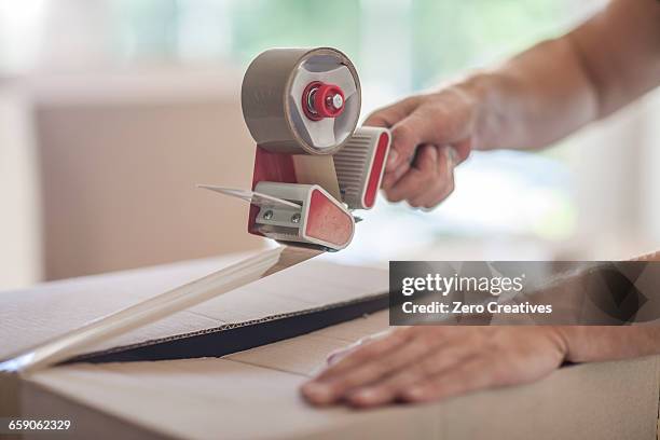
### What's the distance to the roll of packing tape @ column 301, row 100 from the camera position? Answer in a sentence.
The roll of packing tape @ column 301, row 100 is at a depth of 127 centimetres.

### If I'm looking through this camera, how far away is the brown packing tape @ column 277, row 100? Answer in a sentence.
The depth of the brown packing tape @ column 277, row 100 is 126 centimetres.

### What distance separates the tape roller from the camera? Answer in a sentence.
From the lens, the tape roller is about 128 centimetres away.

### Give me the depth of the spot at pixel column 599, row 328. Answer in a sentence.
The spot at pixel column 599, row 328 has a depth from the camera of 123 centimetres.

### depth of the spot at pixel column 469, row 371
Answer in a sentence.
From the viewpoint of this photo, the spot at pixel column 469, row 371 is 114 centimetres away.

### Are the camera and the spot at pixel column 613, row 327 less than 90 centimetres apart? Return a boolean.
False

### camera to the spot at pixel column 306, row 224 distance pls
Answer in a sentence.
Measured from the camera, the spot at pixel column 306, row 224 is 128 centimetres away.

